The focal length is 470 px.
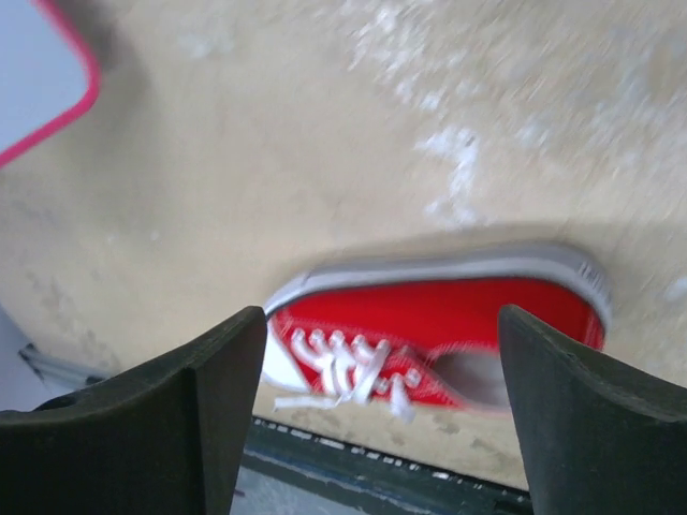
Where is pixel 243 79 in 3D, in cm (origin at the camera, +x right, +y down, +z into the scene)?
(-5.5, -9.8, 26.4)

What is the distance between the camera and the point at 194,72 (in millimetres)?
278

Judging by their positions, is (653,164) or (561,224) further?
(561,224)

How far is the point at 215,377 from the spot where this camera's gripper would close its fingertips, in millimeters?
60

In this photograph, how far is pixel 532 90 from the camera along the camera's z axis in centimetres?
18.9

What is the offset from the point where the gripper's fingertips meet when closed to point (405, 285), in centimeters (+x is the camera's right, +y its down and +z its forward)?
(2.2, -0.2, 10.8)

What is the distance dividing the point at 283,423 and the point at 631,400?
0.460m

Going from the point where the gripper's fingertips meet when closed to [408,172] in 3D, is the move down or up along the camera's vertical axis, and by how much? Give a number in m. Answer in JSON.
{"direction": "up", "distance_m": 0.062}

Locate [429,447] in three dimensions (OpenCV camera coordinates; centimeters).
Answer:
(7.3, 16.0, 38.3)

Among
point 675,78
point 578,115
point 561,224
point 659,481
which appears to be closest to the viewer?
point 659,481

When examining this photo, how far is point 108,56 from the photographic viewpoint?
308 mm

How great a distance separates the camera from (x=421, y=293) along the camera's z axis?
24.5cm

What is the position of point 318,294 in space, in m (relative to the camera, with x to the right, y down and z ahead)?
(-0.015, 0.023, 0.290)

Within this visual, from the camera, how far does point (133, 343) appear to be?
0.566m

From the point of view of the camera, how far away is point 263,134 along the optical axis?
0.914ft

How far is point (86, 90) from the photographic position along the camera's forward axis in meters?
0.289

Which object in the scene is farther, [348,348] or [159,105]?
[159,105]

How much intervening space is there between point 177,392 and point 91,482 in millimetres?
25

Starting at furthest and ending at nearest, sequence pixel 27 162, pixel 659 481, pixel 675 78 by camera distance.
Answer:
1. pixel 27 162
2. pixel 675 78
3. pixel 659 481

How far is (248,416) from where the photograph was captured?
5.14 inches

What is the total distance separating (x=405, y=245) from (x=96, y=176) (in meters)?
0.274

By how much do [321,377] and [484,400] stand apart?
0.369ft

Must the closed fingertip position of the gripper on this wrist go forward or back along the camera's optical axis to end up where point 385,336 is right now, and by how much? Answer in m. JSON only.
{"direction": "forward", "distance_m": 0.103}

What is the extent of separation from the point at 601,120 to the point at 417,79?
0.082m

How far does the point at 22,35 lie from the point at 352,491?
46.5cm

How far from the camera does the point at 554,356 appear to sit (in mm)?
95

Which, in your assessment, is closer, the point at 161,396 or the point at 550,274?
the point at 161,396
